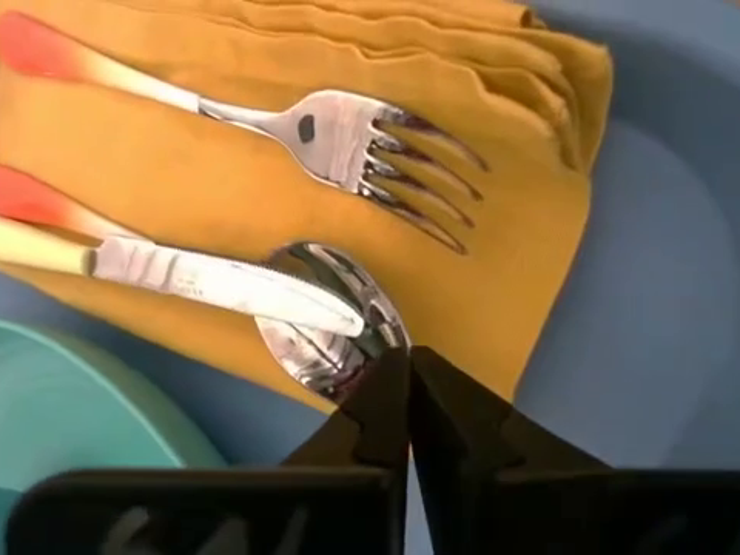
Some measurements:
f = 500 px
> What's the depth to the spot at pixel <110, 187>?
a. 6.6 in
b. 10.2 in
a
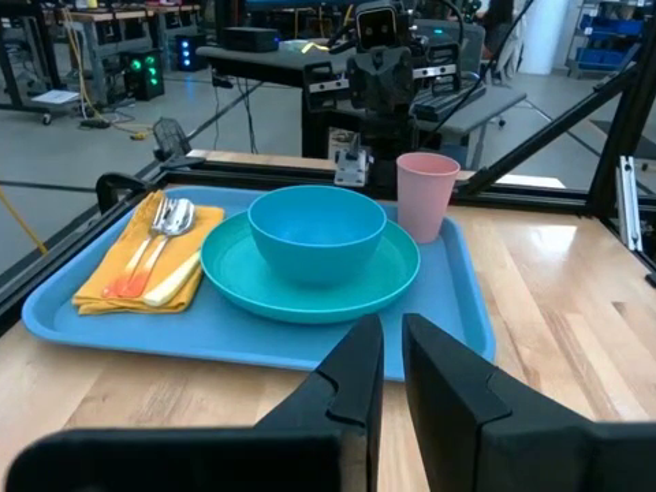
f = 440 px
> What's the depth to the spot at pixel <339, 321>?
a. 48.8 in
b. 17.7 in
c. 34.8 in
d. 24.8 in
b
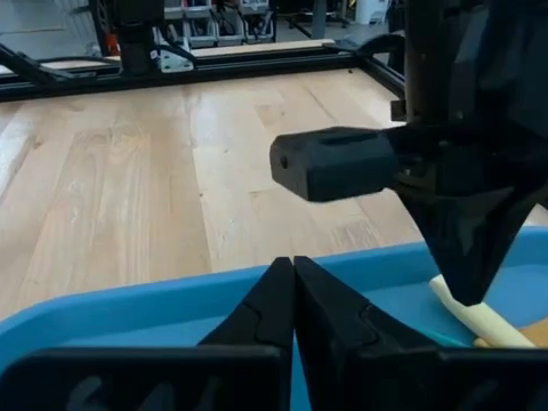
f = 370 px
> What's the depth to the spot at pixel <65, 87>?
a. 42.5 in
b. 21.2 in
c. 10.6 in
b
